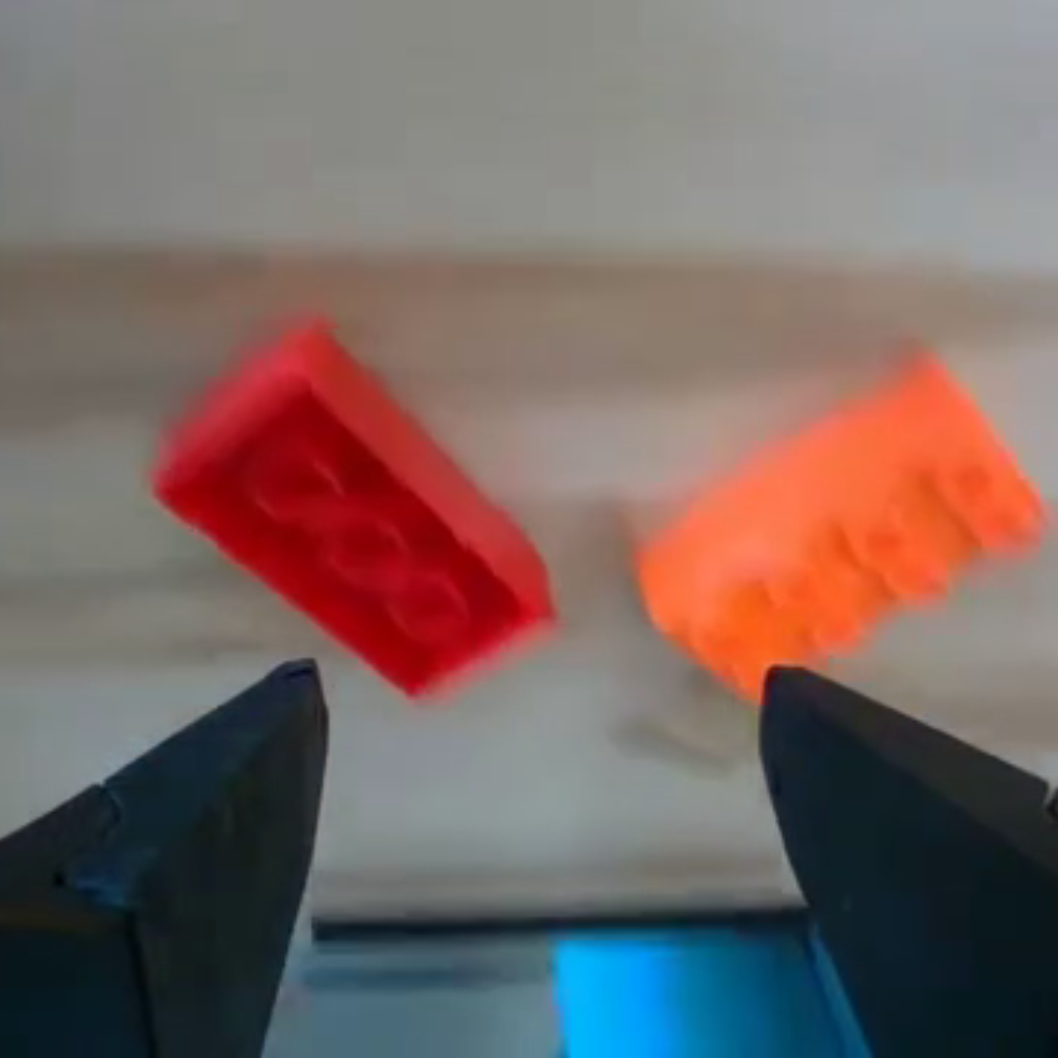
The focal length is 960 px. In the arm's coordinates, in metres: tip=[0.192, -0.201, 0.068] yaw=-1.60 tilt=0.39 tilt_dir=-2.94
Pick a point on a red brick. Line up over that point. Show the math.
Red brick: pixel (357, 521)
Spot straight below the gripper: (484, 387)
Offset right in the image ≈ -0.023 m
Offset up in the image ≈ -0.008 m
Image right, in the arm's axes = (cos(yaw), sin(yaw)) = (cos(-1.60), sin(-1.60)) = (-0.029, -1.000)
Image up, in the arm's axes = (-sin(yaw), cos(yaw)) = (1.000, -0.029)
Move = offset right × image right + offset up × image up = -0.023 × (-0.029, -1.000) + (-0.008) × (1.000, -0.029) = (-0.007, 0.023) m
Goal = tip + move = (0.192, -0.201) + (-0.007, 0.023) = (0.185, -0.178) m
Length of the move = √((-0.007)² + 0.023²) = 0.024 m
Already lined up (within 0.02 m)? 0.024 ≥ 0.02, so no
